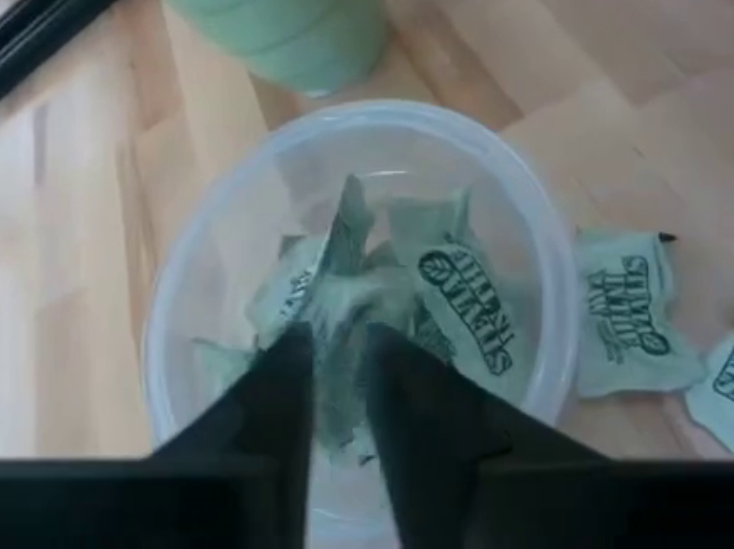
In the tool frame, what is the left/right and up/down move toward the sachet at (346, 264) in cm?
=> right: 0.4 and up: 0.7
Suppose you drive the end effector forward by 7 cm. Would you still come up short of the sachet at (346, 264)? (yes/no)
=> No.
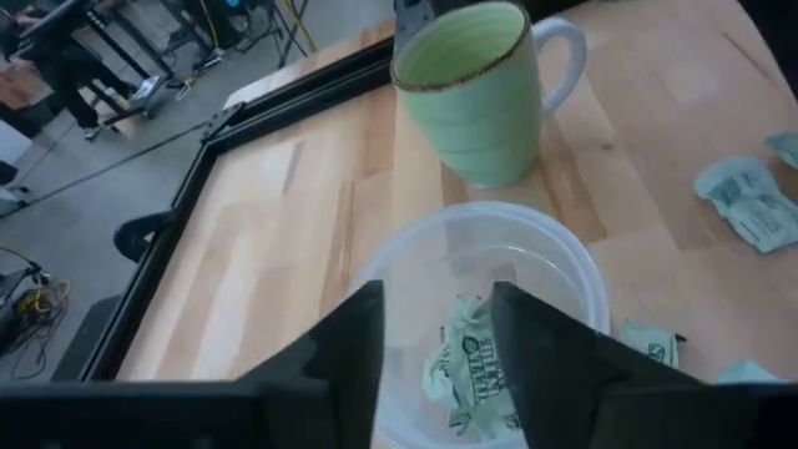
In the tool frame, what is the left/right and up/down move toward the green packet at (468, 367) in cm?
=> right: 1.6 and down: 4.9
Suppose you drive the end effector forward by 8 cm. Would you still come up short of the green packet at (468, 367)? (yes/no)
=> No.
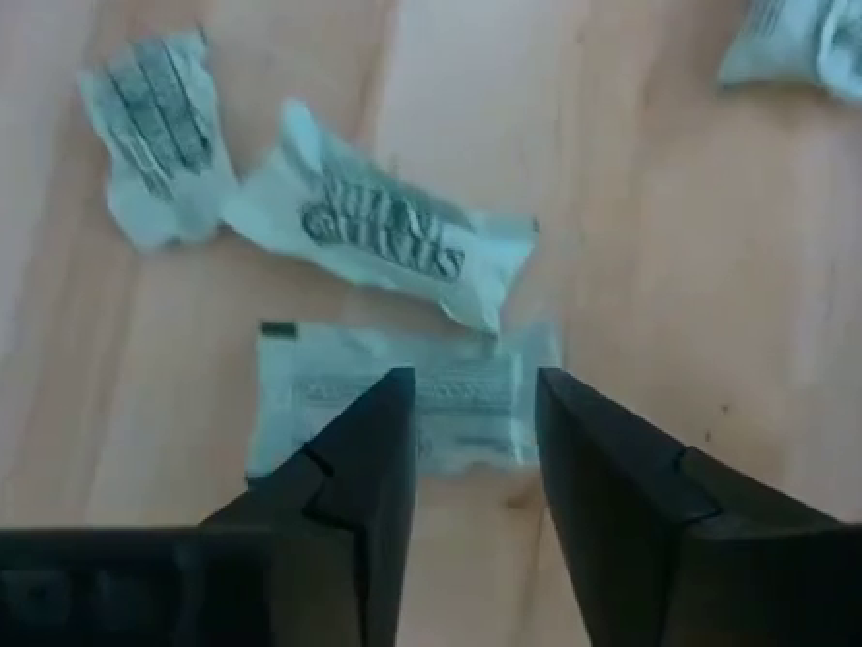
In the tool frame, what is the left/right and up/down move toward the flat sachet at (469, 407) in cm?
=> left: 0.4 and down: 0.5
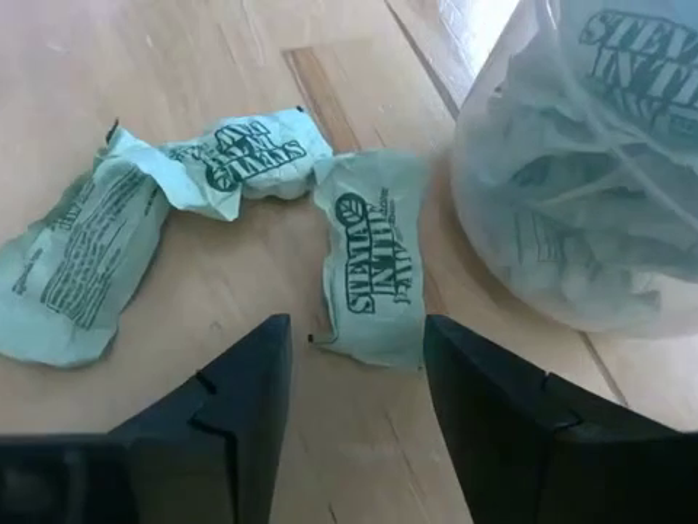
In the tool frame, what is the left/right and up/down move toward the sachet at (377, 255) in cm?
=> right: 0.2 and up: 1.6
